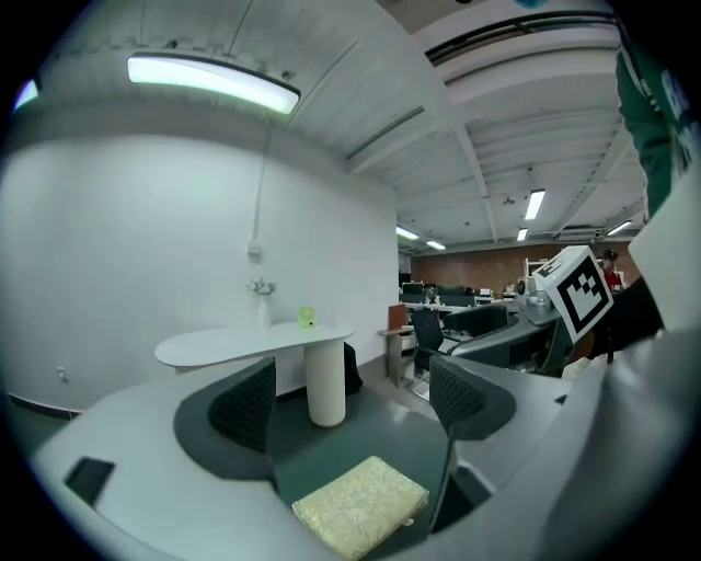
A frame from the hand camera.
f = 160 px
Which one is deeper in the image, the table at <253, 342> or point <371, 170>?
Point <371, 170>.
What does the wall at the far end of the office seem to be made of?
Brick, or a brick-like finish
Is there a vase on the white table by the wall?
Yes, a white vase holding a sprig is on the table.
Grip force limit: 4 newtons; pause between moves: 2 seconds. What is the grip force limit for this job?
The grip force limit is 4 newtons.
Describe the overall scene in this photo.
This is a wide fisheye view of an indoor office with white walls, a pale ceiling and long ceiling lights. A white table with a rounded top holds a vase and a small green object, and desks and office chairs fill the area behind. Parts of the gripper frame the lower view, with a pale patterned rectangular object between its dark textured fingers.
